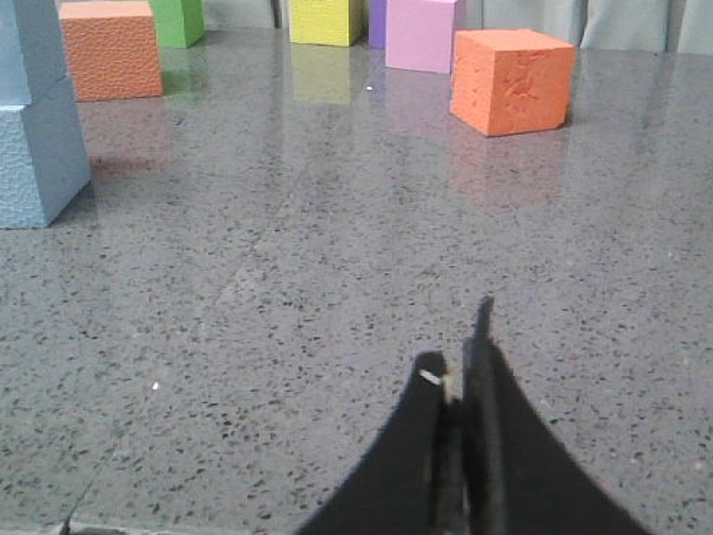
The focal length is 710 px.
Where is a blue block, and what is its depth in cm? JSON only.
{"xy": [38, 159], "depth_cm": 33.5}
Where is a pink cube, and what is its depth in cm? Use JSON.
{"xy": [424, 16], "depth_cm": 61.6}
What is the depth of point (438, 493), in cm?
7.9
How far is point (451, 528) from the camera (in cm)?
8.5
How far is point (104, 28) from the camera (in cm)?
49.6
